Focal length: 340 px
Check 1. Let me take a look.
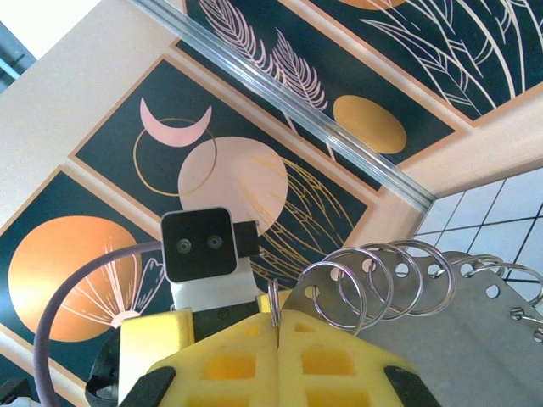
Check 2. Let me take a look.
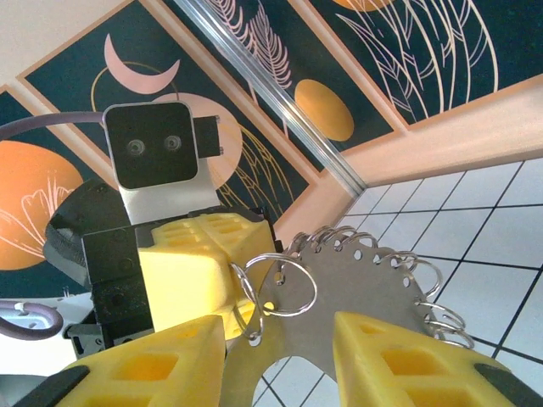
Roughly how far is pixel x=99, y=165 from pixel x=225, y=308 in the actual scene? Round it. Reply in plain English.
My estimate is 73 cm.
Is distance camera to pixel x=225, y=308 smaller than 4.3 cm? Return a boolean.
False
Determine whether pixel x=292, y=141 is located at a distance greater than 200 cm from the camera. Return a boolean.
False
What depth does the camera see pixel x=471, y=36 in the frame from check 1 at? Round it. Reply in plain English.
The depth is 43 cm.
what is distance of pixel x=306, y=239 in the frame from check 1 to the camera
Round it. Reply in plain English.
Approximately 78 cm.
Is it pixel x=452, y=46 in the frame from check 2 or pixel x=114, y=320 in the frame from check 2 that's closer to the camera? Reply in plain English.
Closer: pixel x=114, y=320 in the frame from check 2
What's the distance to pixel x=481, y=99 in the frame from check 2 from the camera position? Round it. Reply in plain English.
The camera is 51 cm from pixel x=481, y=99 in the frame from check 2.
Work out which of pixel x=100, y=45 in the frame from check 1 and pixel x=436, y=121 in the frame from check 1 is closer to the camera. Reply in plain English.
Should be pixel x=436, y=121 in the frame from check 1.
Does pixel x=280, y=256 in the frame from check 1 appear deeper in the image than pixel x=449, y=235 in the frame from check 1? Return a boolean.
True
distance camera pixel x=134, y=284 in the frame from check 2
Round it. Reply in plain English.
It's 17 cm away.
